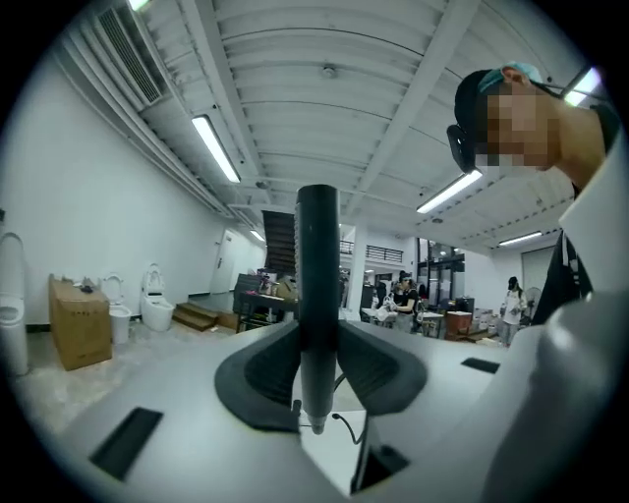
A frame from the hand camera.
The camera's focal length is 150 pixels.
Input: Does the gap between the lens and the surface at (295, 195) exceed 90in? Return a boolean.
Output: True
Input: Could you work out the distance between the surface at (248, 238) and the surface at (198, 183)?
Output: The distance is about 3718mm.
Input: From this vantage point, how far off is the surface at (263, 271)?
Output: It's about 3518mm away.
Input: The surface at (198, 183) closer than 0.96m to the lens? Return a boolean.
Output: False
